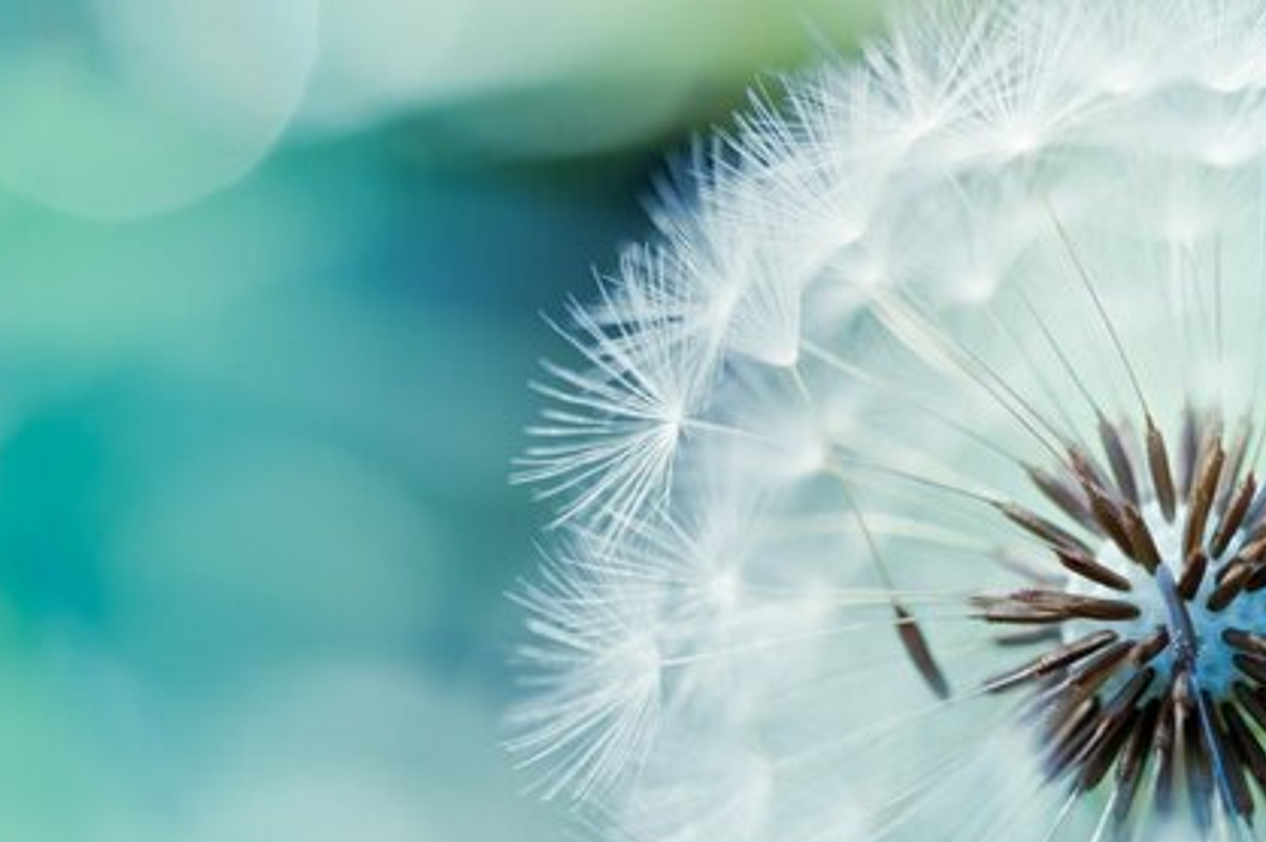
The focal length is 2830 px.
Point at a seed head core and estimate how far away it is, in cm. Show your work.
Position in the image: (1185, 613)
Endpoints: (1125, 813), (1237, 431)
Size in pixels = sqrt((1237 - 1125)^2 + (813 - 431)^2) = 398 px
Actual size ≈ 1.4 cm
Distance from the camera = focal length * actual size / size in pixels = 2830 * 1.4 / 398 = 10.0 cm
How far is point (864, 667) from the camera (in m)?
0.109
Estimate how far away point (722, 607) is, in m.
0.107
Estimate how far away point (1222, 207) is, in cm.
10.5
